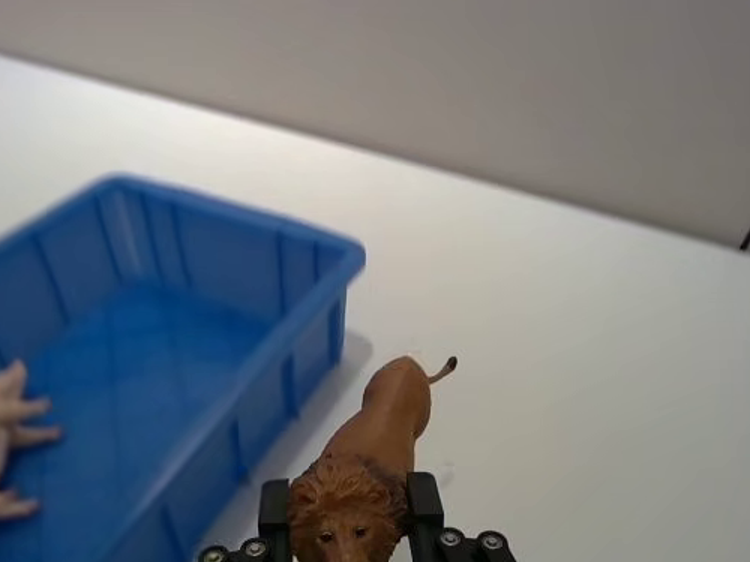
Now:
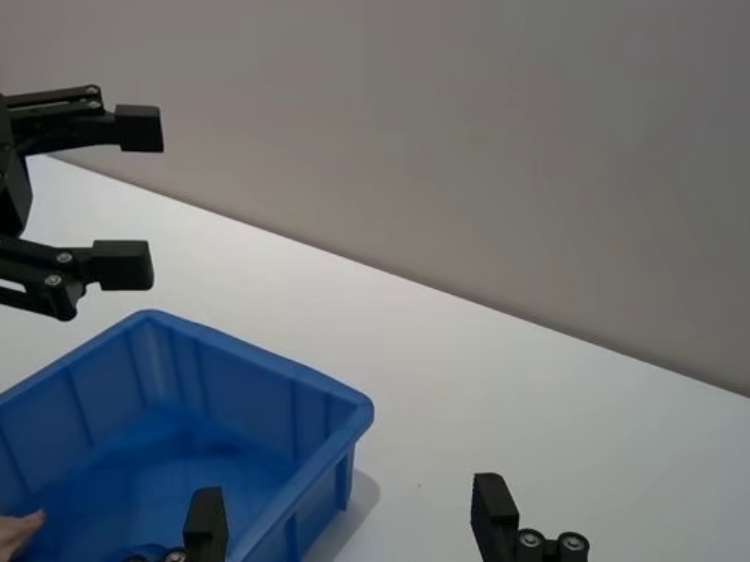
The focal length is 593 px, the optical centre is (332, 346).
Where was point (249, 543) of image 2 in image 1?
[249, 374]
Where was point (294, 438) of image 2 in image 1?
[282, 298]
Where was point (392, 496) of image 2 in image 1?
[385, 351]
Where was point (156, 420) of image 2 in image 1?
[135, 295]
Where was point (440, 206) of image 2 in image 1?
[415, 69]
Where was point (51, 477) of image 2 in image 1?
[30, 352]
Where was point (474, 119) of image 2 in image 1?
out of view
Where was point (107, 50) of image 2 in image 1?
out of view
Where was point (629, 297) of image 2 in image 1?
[611, 153]
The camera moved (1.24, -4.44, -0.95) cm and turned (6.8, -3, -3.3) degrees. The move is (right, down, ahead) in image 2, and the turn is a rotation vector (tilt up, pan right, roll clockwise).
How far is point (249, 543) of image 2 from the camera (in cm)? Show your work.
In image 1: (249, 374)
Lens distortion: small
Corrected for the turn = (249, 374) rotated by (-6.8, 3, 3.3) degrees = (276, 441)
Parallax in y = 441 − 543 = -102 px
Pixels from centre = 441 − 346 = 95 px
Depth = (focal length × move down − pixels from centre × move ahead) ÷ parallax = (593 × (-4.44) − 95 × (-0.95)) ÷ (-102) = (-2632.92 − (-90.25)) ÷ (-102) = -2542.67 ÷ (-102) = 24.9 cm
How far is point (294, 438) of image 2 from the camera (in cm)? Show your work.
In image 1: (282, 298)
Lens distortion: small
Corrected for the turn = (282, 298) rotated by (-6.8, 3, 3.3) degrees = (314, 367)
Parallax in y = 367 − 438 = -71 px
Pixels from centre = 367 − 346 = 21 px
Depth = (focal length × move down − pixels from centre × move ahead) ÷ parallax = (593 × (-4.44) − 21 × (-0.95)) ÷ (-71) = (-2632.92 − (-19.95)) ÷ (-71) = -2612.97 ÷ (-71) = 36.8 cm
